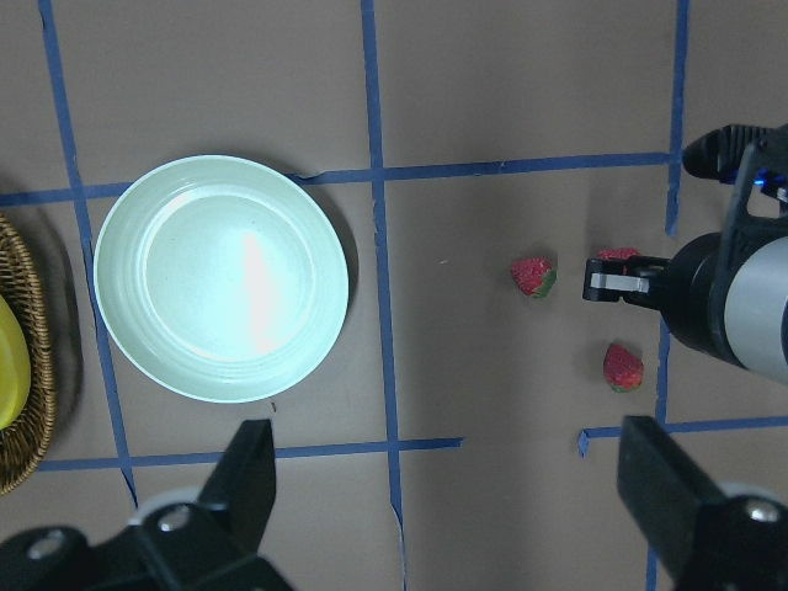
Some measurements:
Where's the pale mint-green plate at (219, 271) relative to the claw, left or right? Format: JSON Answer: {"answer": "left"}
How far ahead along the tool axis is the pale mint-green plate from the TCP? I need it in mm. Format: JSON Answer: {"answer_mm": 309}
